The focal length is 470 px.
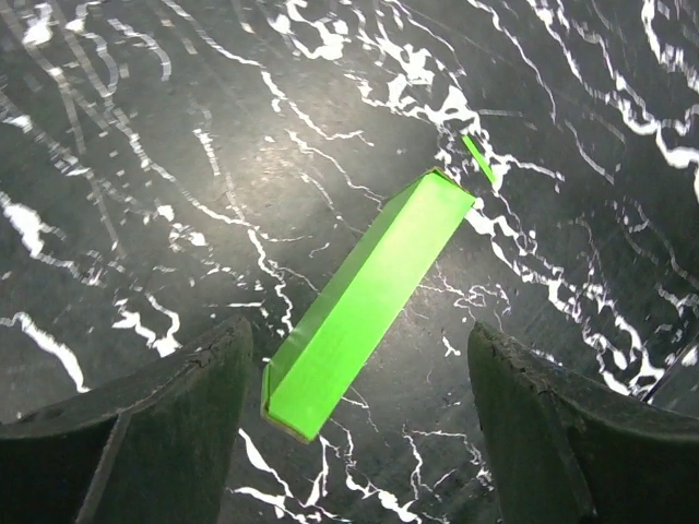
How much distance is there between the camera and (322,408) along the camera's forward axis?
0.645 feet

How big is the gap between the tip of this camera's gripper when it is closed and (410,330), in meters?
0.145

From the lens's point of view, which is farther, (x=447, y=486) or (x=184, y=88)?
(x=447, y=486)

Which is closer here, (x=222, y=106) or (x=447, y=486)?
(x=222, y=106)

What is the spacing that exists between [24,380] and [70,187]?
104 millimetres

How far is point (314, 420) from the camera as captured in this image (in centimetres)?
19.6

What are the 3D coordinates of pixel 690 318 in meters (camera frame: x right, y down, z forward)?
(0.247, 0.041, 0.330)

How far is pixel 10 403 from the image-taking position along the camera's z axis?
248 millimetres

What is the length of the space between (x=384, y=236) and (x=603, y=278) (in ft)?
0.642

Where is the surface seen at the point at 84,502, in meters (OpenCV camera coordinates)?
(-0.035, 0.032, 0.062)

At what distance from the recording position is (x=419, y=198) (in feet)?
0.669

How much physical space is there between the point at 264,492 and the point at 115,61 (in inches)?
9.96

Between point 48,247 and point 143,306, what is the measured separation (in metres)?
0.056

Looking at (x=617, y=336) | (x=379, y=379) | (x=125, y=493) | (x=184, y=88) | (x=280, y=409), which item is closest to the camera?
(x=125, y=493)

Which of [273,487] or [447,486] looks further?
[447,486]

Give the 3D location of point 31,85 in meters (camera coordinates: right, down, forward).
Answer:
(-0.164, -0.091, 0.247)

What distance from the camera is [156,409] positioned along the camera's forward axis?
0.267 feet

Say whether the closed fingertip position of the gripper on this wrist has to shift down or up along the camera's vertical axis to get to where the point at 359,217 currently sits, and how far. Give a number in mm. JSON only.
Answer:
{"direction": "up", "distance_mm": 45}

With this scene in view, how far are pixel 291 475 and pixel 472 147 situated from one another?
0.226m

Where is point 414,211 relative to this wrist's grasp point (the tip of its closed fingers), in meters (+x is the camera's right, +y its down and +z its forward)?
(0.025, -0.041, 0.054)

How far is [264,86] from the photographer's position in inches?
10.60

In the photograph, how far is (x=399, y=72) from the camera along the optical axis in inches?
11.18

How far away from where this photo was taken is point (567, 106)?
306 mm

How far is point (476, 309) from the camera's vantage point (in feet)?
0.974

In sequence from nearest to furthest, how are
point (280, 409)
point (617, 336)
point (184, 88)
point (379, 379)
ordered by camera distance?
point (280, 409)
point (184, 88)
point (379, 379)
point (617, 336)

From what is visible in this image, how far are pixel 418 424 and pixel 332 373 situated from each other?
0.393ft

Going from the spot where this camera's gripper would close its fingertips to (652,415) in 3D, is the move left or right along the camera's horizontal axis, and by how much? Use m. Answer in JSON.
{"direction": "right", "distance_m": 0.043}
